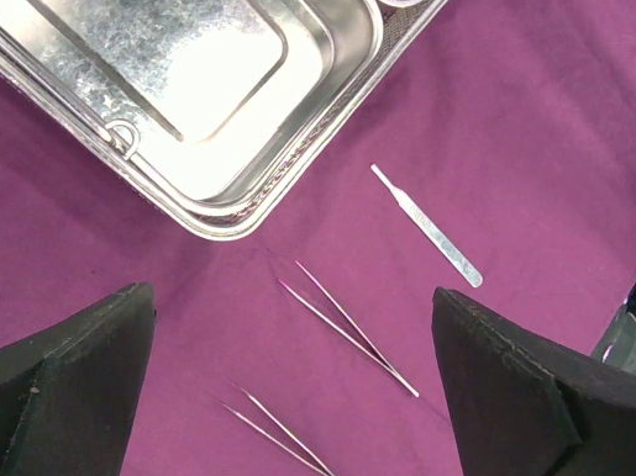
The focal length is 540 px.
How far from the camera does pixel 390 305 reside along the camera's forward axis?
1.207ft

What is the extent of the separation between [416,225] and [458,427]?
25.7 centimetres

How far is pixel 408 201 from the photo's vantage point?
0.37m

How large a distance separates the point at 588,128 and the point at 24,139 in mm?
415

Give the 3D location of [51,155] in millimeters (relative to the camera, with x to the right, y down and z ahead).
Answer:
(-143, -44, 279)

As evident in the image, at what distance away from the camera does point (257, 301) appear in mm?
328

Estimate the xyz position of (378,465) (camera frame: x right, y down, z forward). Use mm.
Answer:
(41, 156, 367)

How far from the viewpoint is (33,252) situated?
0.28 metres

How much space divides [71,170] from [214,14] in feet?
0.40

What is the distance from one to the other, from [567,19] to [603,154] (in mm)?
115

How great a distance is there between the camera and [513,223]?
16.24 inches

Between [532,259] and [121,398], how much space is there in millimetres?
369

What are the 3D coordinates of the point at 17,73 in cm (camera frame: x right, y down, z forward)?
(-12.3, -6.8, 21.3)

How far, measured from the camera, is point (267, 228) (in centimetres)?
32.9

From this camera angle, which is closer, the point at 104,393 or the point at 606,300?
the point at 104,393

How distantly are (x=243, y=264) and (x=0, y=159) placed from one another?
14.3 centimetres

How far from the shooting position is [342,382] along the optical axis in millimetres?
354

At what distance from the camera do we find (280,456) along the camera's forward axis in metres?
0.34

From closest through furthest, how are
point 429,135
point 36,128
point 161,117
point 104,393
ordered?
point 104,393
point 36,128
point 161,117
point 429,135

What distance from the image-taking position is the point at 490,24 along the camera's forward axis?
15.63 inches

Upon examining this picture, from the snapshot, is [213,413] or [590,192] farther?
[590,192]

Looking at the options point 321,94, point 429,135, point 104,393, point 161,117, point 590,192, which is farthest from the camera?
point 590,192
